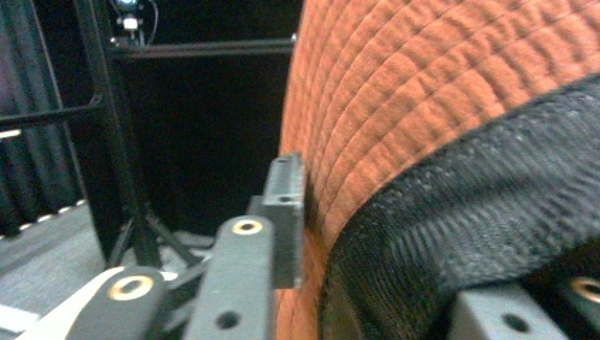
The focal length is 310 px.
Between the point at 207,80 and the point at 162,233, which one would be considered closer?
the point at 207,80

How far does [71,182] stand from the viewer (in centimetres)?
209.2

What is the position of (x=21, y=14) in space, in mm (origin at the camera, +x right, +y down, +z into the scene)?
(-1466, -819, 1614)

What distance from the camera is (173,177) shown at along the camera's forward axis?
4.616ft

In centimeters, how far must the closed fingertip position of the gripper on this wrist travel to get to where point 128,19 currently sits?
127.7

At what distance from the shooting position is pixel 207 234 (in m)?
1.522

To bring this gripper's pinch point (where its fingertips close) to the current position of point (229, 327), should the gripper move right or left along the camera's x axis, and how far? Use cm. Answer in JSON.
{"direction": "left", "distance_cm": 2.2}

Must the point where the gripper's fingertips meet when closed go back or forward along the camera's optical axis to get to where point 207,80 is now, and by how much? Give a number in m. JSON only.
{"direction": "forward", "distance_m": 1.090}

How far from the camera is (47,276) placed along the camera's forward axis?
1.431 metres

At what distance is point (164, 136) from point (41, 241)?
1119mm

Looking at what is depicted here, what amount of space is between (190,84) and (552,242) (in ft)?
4.305

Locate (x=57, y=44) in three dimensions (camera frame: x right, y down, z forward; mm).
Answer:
(-865, -448, 1085)

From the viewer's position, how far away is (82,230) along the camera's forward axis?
1.856m

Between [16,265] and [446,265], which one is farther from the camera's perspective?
[16,265]

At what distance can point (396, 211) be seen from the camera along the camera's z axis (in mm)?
68

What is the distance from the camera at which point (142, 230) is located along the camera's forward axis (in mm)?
1355

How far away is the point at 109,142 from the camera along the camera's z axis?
1.220 m

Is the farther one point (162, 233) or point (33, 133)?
point (33, 133)

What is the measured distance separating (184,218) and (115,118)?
0.567 m

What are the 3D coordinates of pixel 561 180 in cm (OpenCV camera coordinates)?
(4.6, 0.2, 5.3)

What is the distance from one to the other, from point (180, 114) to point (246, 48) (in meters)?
0.450

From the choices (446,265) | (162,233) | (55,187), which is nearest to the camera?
(446,265)

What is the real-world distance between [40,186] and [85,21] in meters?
1.400

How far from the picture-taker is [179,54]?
105.7 centimetres

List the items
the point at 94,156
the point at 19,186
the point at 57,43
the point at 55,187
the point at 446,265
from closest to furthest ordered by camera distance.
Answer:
the point at 446,265 < the point at 57,43 < the point at 94,156 < the point at 19,186 < the point at 55,187

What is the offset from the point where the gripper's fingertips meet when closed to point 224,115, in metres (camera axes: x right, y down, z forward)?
(-0.320, -0.232, 1.144)

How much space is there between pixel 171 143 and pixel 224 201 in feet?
1.139
